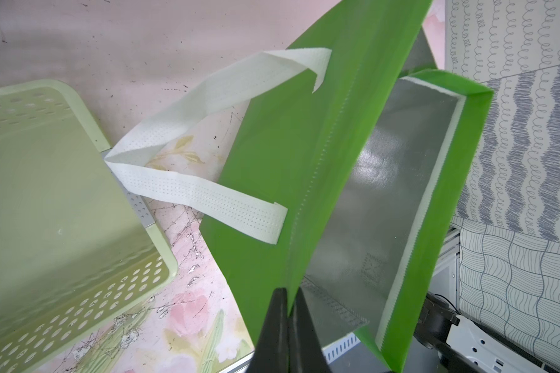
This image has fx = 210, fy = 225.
In the eye-in-hand camera, the up/down gap between the gripper's aim and the white strap handle is 1.8 cm up.
Distance from the fingertips to the pale green basket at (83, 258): 31.0 cm.
Centering the tool tip on the white strap handle calls for a sideways translation of 1.8 cm to the left.
